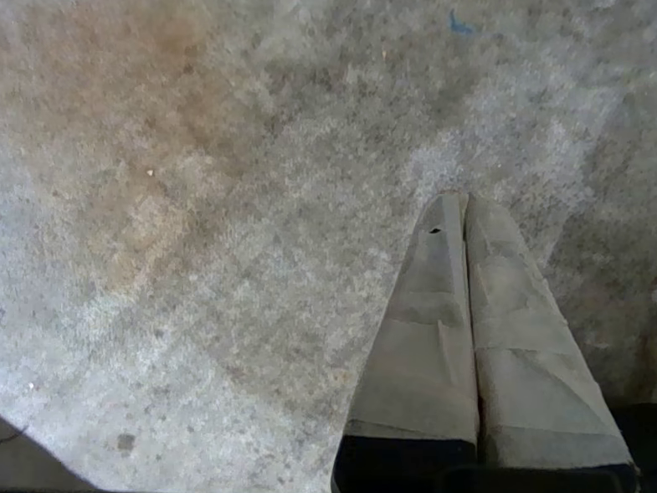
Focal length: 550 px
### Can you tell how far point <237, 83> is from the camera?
49.4 cm.

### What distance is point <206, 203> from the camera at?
52.9 cm.

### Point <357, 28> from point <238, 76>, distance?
11.4 cm.

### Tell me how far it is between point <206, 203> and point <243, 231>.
4.3 cm.

